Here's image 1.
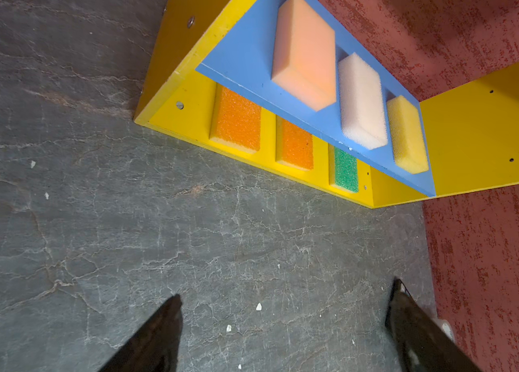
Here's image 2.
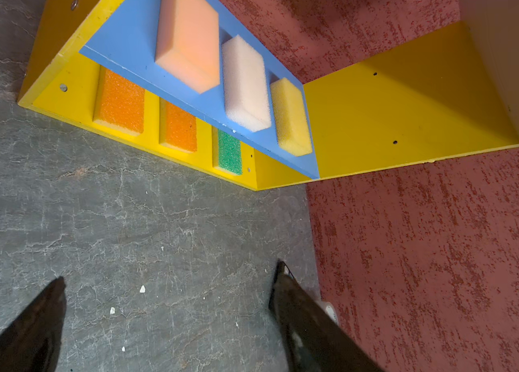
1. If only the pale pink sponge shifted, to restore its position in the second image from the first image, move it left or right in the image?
left
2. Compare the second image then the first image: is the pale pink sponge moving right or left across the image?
right
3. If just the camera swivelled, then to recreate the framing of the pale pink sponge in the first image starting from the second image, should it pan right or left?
left
